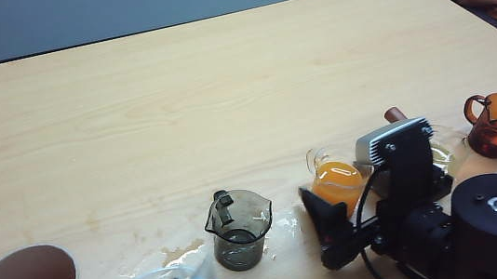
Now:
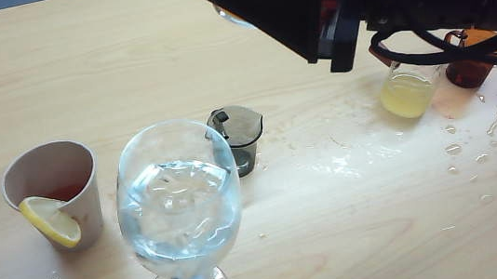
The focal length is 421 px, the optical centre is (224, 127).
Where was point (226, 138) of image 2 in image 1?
[231, 221]
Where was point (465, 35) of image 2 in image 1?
[489, 102]
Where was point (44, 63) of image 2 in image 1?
[32, 129]
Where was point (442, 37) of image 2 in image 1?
[461, 99]
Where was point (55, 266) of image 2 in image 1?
out of view
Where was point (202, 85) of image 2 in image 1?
[203, 154]
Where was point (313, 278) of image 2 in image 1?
out of view
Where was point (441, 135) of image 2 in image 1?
hidden
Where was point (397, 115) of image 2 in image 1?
hidden
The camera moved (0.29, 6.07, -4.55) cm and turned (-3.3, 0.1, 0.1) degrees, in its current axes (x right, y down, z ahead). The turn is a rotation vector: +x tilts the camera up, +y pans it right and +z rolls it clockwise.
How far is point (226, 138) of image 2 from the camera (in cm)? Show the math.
Match in image 1: (231, 221)
Lens distortion: small
Corrected for the turn = (231, 221) rotated by (3.3, -0.1, -0.1) degrees = (230, 196)
Disparity in y = 196 - 138 = 58 px
Pixels from centre = 196 - 127 = 69 px
Depth = (focal length * move down - pixels from centre * move ahead) / disparity = (421 * 6.07 - 69 * (-4.55)) / 58 = (2555.47 - (-313.95)) / 58 = 2869.42 / 58 = 49.5 cm
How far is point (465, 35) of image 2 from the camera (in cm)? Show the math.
Match in image 1: (489, 102)
Lens distortion: small
Corrected for the turn = (489, 102) rotated by (3.3, -0.1, -0.1) degrees = (489, 77)
Disparity in y = 77 - 35 = 42 px
Pixels from centre = 77 - 127 = -50 px
Depth = (focal length * move down - pixels from centre * move ahead) / disparity = (421 * 6.07 - (-50) * (-4.55)) / 42 = (2555.47 - 227.5) / 42 = 2327.97 / 42 = 55.4 cm
